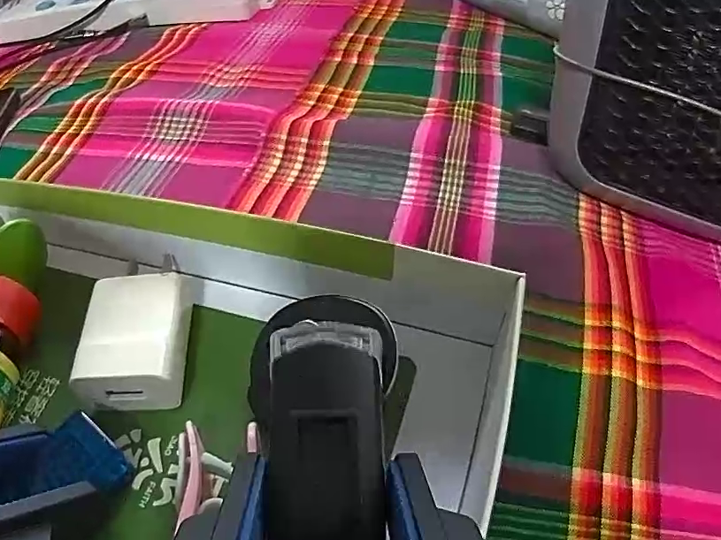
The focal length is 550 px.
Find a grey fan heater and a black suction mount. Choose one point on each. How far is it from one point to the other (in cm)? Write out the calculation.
Grey fan heater: pixel (698, 68), depth ≈ 14.2 cm
Black suction mount: pixel (326, 448), depth ≈ 11.1 cm
Offset across the image ≈ 17.7 cm
Depth offset = 14.2 - 11.1 = 3.1 cm
Total distance = √(offset across the image² + depth offset²) = √(17.7² + 3.1²) = 18.0 cm
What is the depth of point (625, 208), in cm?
20.4
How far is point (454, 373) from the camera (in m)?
0.16
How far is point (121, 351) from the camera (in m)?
0.15
